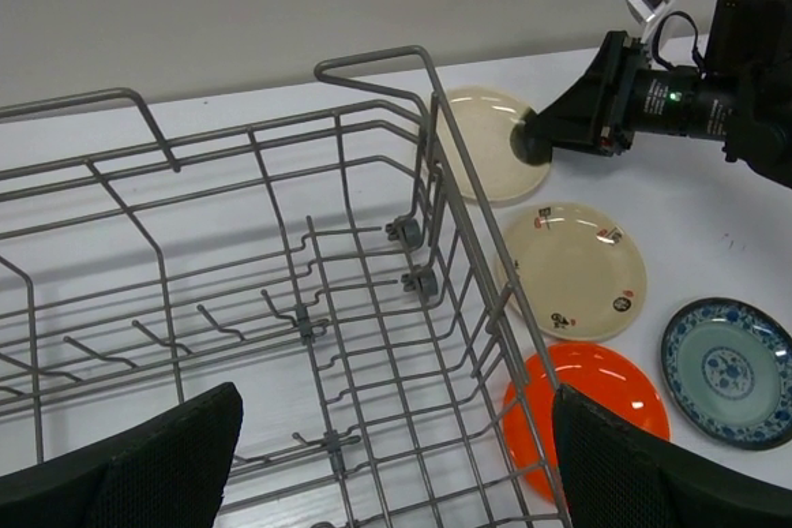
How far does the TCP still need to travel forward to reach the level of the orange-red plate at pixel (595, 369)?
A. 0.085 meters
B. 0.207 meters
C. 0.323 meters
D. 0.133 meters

B

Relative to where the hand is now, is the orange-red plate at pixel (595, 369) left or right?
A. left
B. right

B

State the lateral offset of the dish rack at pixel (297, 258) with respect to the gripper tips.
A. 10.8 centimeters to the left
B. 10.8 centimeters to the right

A

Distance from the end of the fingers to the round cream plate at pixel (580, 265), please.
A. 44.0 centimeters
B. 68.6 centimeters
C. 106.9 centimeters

A

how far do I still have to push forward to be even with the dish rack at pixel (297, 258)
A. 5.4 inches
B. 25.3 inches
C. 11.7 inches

C

